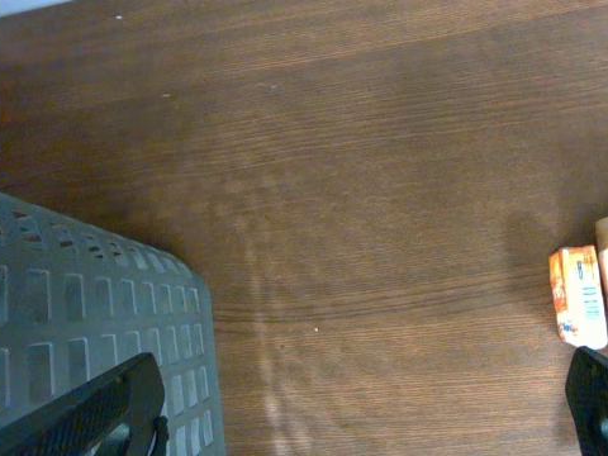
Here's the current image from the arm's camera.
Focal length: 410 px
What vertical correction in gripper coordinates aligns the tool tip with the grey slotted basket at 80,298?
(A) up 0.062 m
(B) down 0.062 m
B
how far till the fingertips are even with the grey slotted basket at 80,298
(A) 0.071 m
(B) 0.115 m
B
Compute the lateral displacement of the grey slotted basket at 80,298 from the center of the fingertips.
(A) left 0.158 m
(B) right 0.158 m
A
